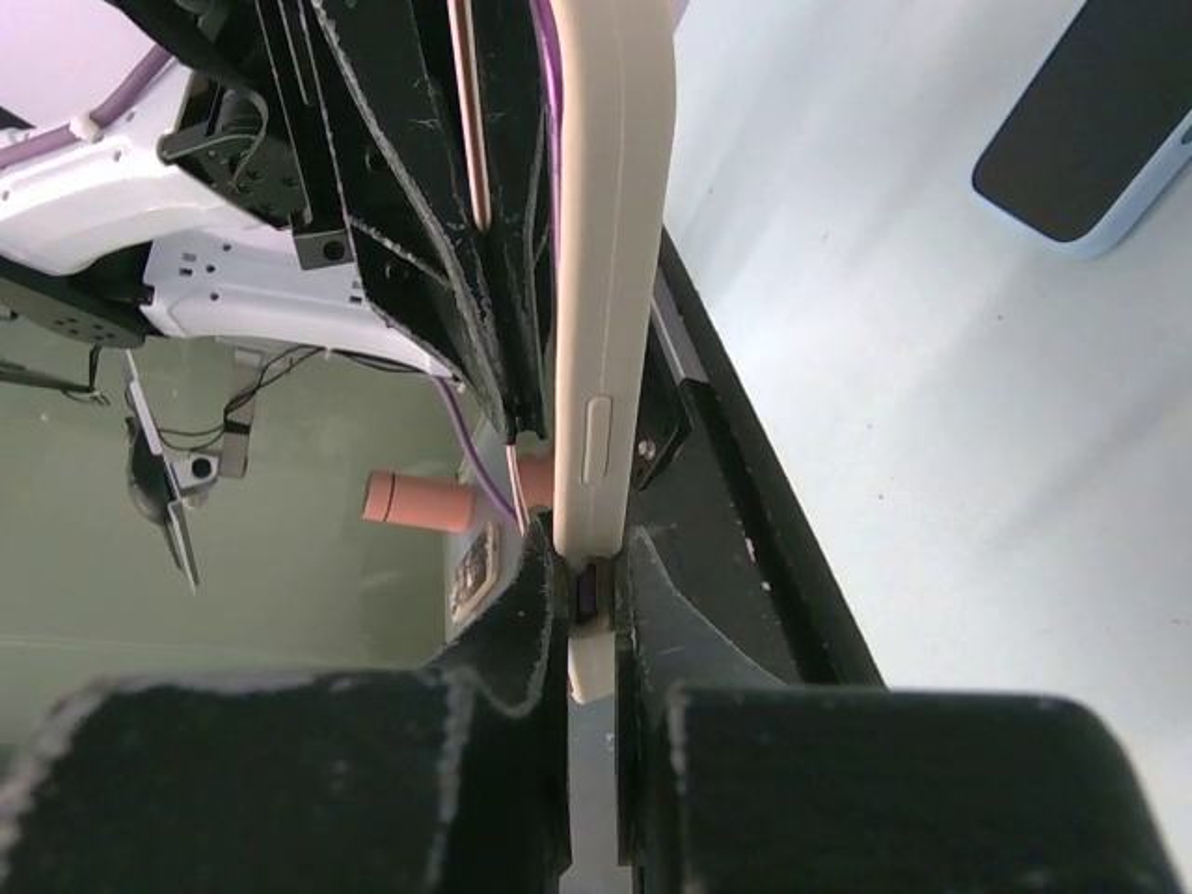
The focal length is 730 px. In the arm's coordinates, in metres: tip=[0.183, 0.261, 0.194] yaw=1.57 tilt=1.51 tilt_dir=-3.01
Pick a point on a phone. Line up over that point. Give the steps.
Phone: pixel (1094, 138)
Where the gripper would land: (1126, 640)
Error right in the picture ≈ 0.058 m (measured parallel to the ground, though from here the point appears left of the landing spot)
Error up in the picture ≈ 0.155 m
Picture right, in the arm's axes = (cos(yaw), sin(yaw)) = (cos(1.57), sin(1.57)) = (0.001, 1.000)
Picture up, in the arm's axes = (-sin(yaw), cos(yaw)) = (-1.000, 0.001)
Move = error right · picture right + error up · picture up = 0.058 · (0.001, 1.000) + 0.155 · (-1.000, 0.001) = (-0.155, 0.058) m
Goal = tip + move = (0.183, 0.261) + (-0.155, 0.058) = (0.028, 0.319) m
Length of the move = √((-0.155)² + 0.058²) = 0.165 m
Already lined up (within 0.02 m)? 0.165 ≥ 0.02, so no
